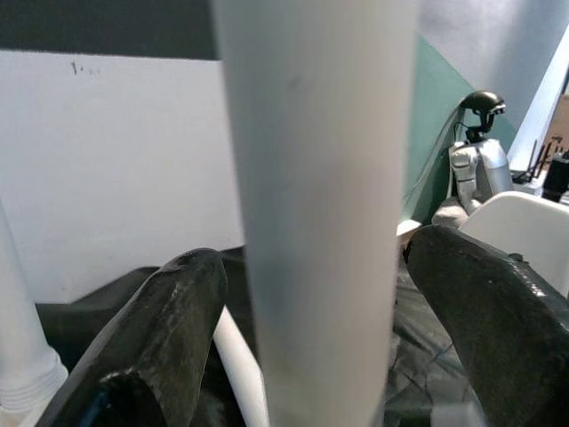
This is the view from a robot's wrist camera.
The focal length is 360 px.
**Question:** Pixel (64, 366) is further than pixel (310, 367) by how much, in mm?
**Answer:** Just about 289 millimetres.

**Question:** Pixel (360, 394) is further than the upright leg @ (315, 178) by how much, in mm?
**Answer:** Just about 28 millimetres.

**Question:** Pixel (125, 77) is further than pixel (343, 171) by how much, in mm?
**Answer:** Just about 433 millimetres.

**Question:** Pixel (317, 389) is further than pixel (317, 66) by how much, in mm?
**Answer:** Just about 28 millimetres.

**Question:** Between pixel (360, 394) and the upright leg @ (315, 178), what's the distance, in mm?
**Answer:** 62 millimetres

